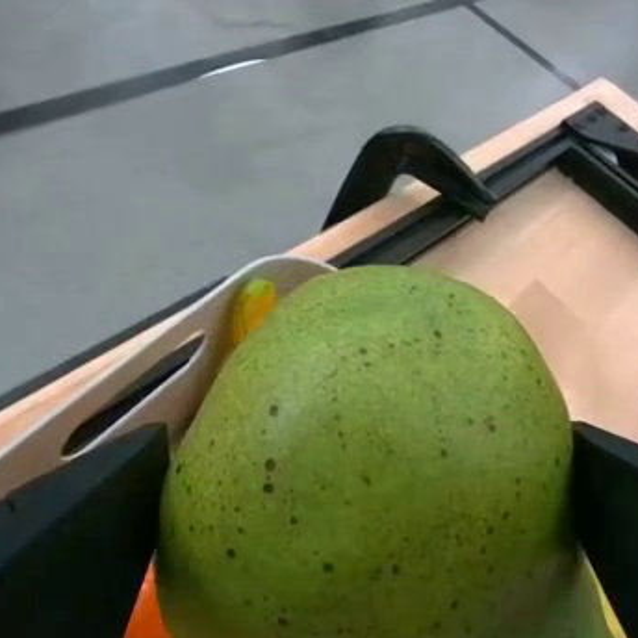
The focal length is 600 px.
fingertip-to-green pear-like fruit near (368, 540) distance - 0.03 m
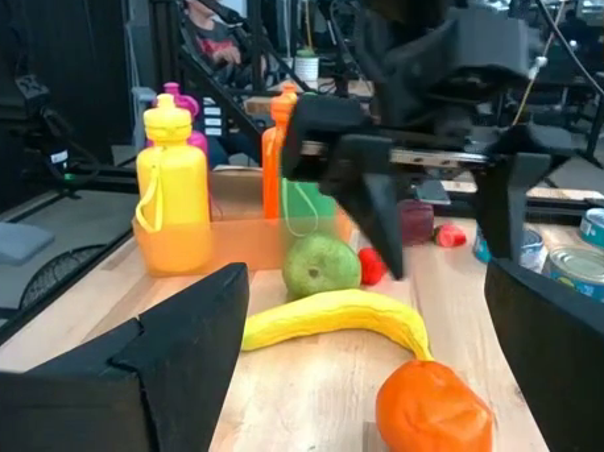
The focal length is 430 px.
fingertip-to-green pear near (322, 268) distance - 0.31 m
